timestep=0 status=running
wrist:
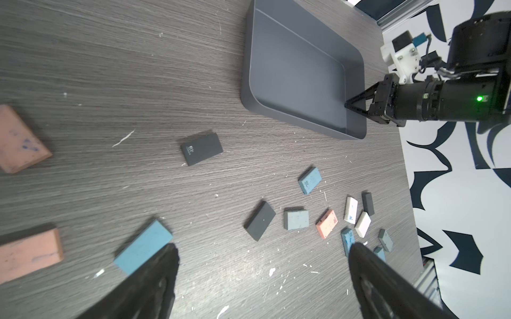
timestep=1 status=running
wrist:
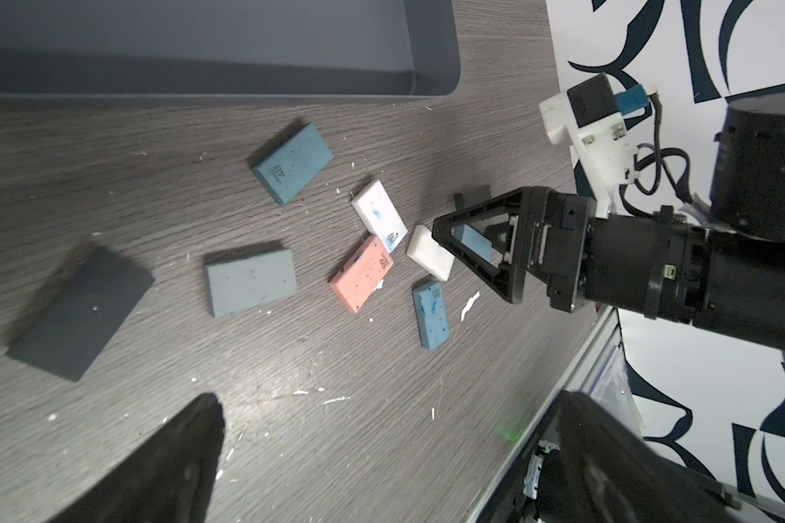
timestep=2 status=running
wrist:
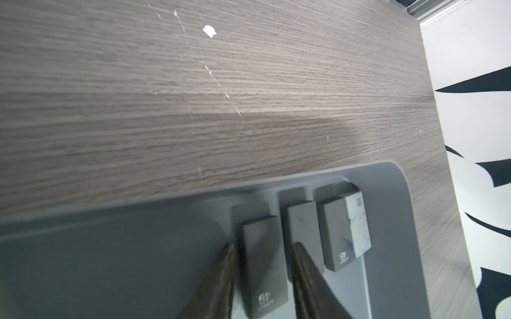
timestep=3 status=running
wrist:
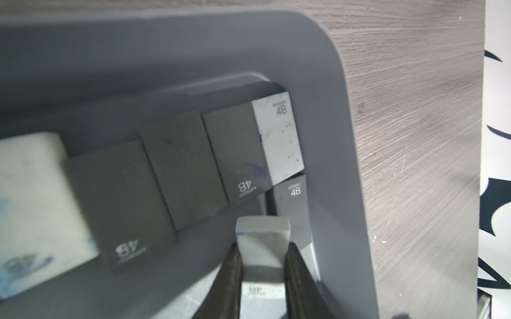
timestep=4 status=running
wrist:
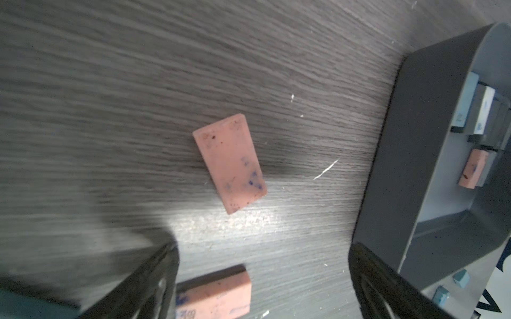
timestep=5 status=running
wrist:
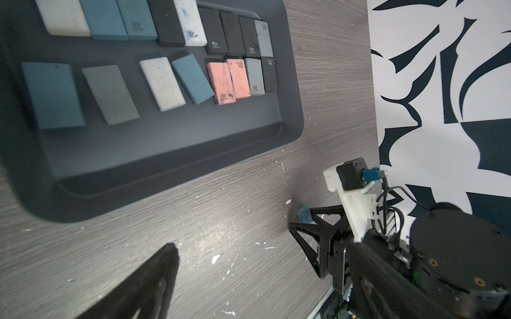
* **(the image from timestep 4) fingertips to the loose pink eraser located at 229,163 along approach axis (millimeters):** 14
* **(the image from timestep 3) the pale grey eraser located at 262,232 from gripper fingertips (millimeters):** 28
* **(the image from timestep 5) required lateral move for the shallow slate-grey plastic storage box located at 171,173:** left
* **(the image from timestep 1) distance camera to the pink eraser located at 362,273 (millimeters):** 236
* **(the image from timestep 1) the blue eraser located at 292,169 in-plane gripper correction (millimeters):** left by 54 and up by 18
